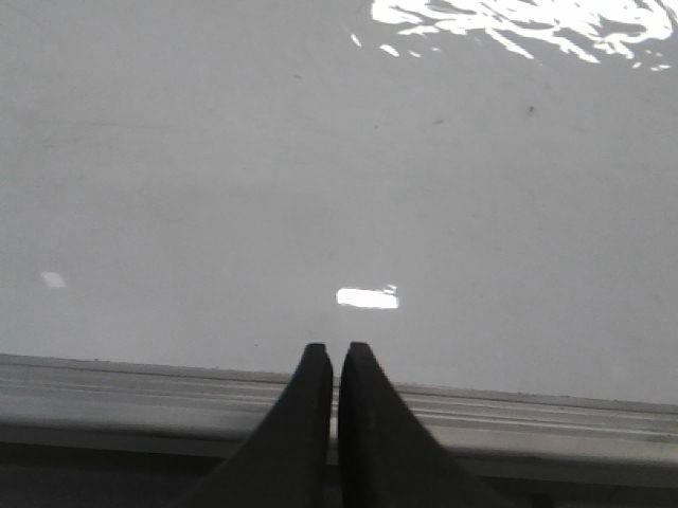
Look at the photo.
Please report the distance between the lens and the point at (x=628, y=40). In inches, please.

Approximately 7.0 in.

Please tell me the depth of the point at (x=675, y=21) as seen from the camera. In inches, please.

Approximately 7.1 in.

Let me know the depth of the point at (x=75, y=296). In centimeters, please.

Approximately 16.4 cm.

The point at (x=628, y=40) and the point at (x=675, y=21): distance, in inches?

Approximately 0.7 in.

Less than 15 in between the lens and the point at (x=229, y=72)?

Yes.

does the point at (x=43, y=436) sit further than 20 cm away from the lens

No.

